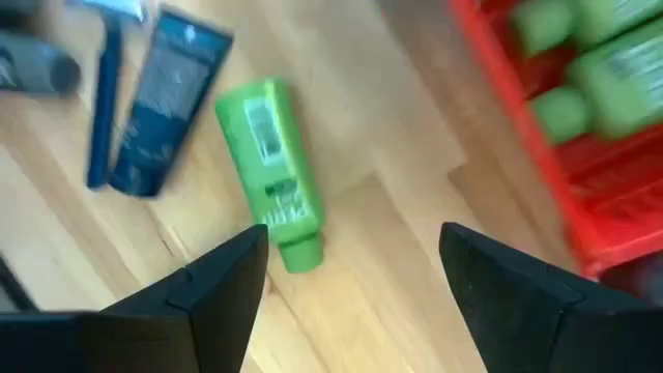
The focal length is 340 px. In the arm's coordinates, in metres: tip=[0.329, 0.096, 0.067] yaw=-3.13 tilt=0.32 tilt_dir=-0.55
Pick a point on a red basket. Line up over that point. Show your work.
Red basket: at (560, 187)
Spot straight below the gripper: (388, 194)
Offset right in the image ≈ 0.063 m
Offset up in the image ≈ 0.017 m
Image right, in the arm's axes = (cos(yaw), sin(yaw)) = (cos(-3.13), sin(-3.13)) = (-1.000, -0.012)
Image up, in the arm's axes = (-sin(yaw), cos(yaw)) = (0.012, -1.000)
Move = offset right × image right + offset up × image up = 0.063 × (-1.000, -0.012) + 0.017 × (0.012, -1.000) = (-0.063, -0.018) m
Target = tip + move = (0.329, 0.096) + (-0.063, -0.018) = (0.266, 0.078) m
Length of the move = √((-0.063)² + (-0.018)²) = 0.066 m
Already lined up (within 0.02 m)? 0.066 ≥ 0.02, so no
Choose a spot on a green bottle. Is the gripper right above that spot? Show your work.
Green bottle: at (271, 170)
Spot straight below the gripper: (388, 194)
Offset right in the image ≈ -0.054 m
Offset up in the image ≈ 0.015 m
Image right, in the arm's axes = (cos(yaw), sin(yaw)) = (cos(-3.13), sin(-3.13)) = (-1.000, -0.012)
Image up, in the arm's axes = (-sin(yaw), cos(yaw)) = (0.012, -1.000)
Move = offset right × image right + offset up × image up = -0.054 × (-1.000, -0.012) + 0.015 × (0.012, -1.000) = (0.054, -0.014) m
Target = tip + move = (0.329, 0.096) + (0.054, -0.014) = (0.383, 0.082) m
Length of the move = √(0.054² + (-0.014)²) = 0.056 m
Lined up (within 0.02 m)? 0.056 ≥ 0.02, so no
